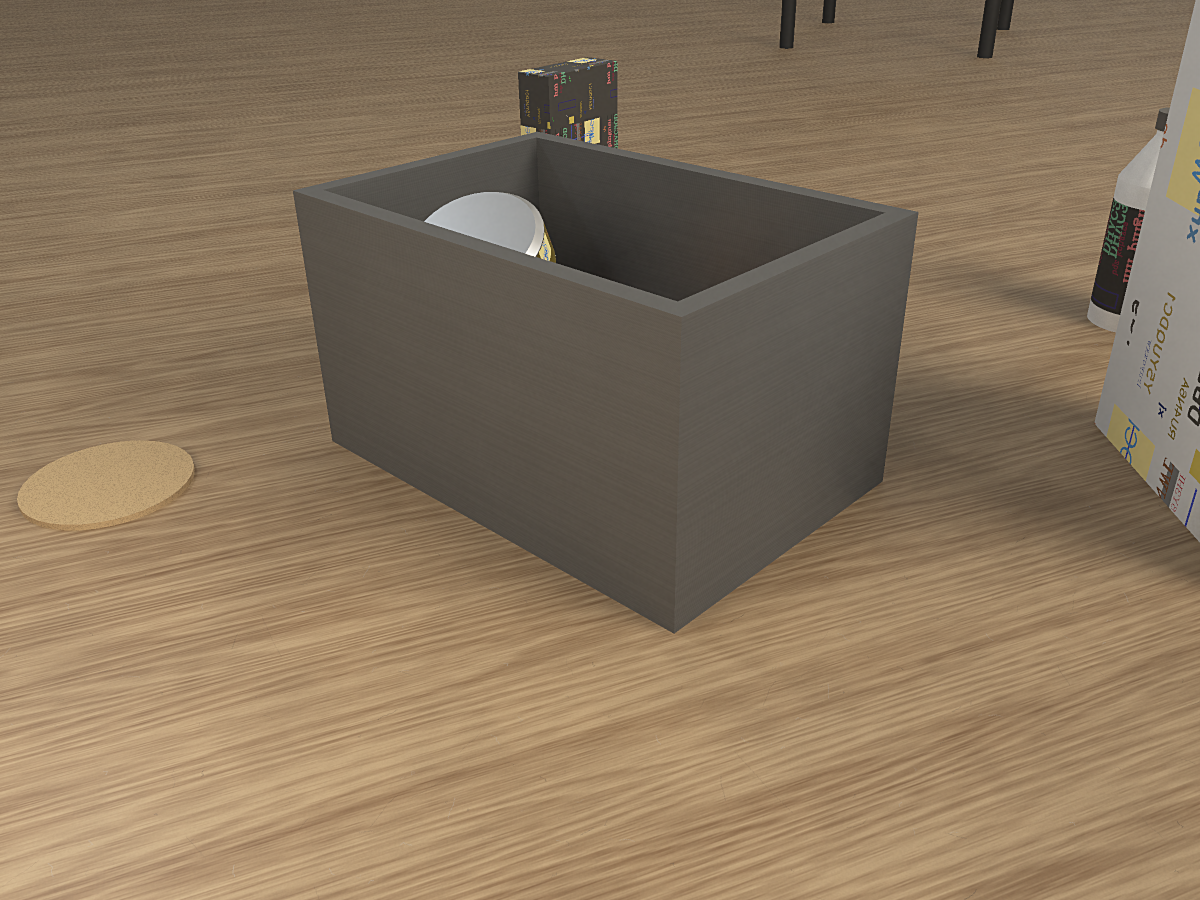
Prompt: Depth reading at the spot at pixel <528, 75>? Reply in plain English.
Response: About 936 mm from the camera.

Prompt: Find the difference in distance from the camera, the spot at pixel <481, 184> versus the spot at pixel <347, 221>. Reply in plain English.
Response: Just about 117 mm.

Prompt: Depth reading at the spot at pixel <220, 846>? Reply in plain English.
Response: I'd say 421 mm.

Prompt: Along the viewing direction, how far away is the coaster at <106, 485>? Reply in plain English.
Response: The depth is 659 mm.

